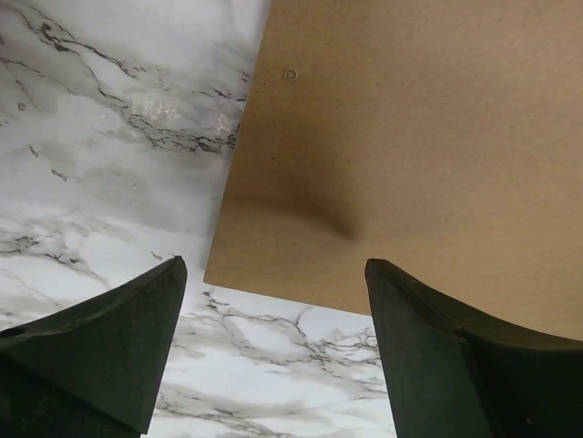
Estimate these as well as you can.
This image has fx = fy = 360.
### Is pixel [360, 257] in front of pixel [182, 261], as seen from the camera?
No

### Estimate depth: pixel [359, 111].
Approximately 5.2 inches

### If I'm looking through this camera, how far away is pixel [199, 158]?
Approximately 5.7 inches

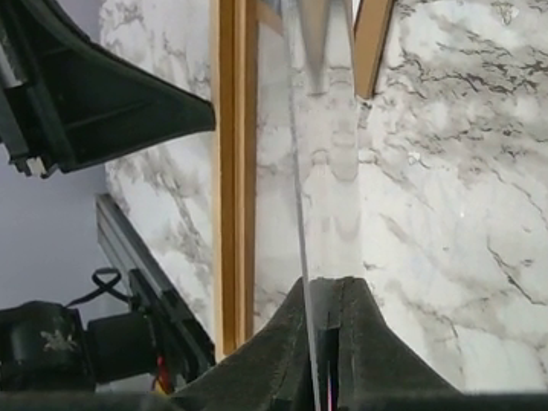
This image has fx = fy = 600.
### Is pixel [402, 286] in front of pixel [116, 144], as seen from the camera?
Yes

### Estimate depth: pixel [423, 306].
Approximately 9.4 inches

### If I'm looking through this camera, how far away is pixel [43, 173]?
Approximately 12.9 inches

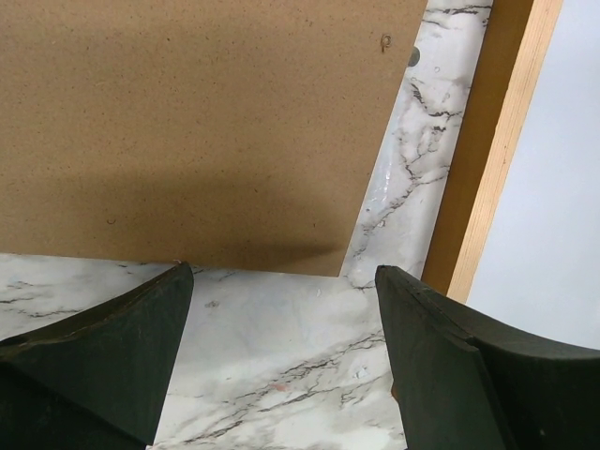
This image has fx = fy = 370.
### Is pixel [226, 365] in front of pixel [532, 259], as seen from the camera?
Yes

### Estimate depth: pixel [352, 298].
Approximately 7.5 inches

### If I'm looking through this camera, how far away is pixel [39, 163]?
Approximately 4.7 inches

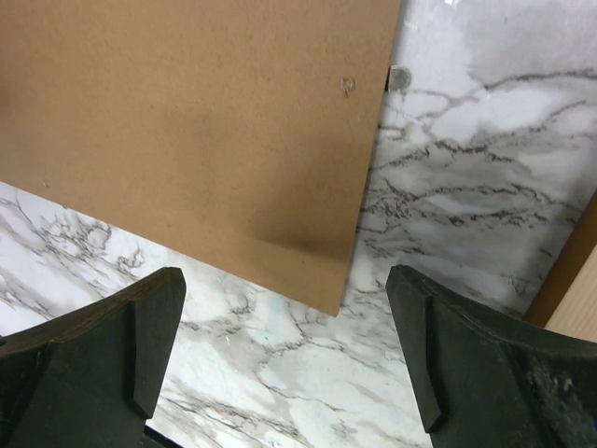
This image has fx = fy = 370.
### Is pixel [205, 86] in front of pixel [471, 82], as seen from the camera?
No

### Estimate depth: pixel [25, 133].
Approximately 8.6 inches

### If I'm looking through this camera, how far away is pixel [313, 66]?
Approximately 5.0 inches

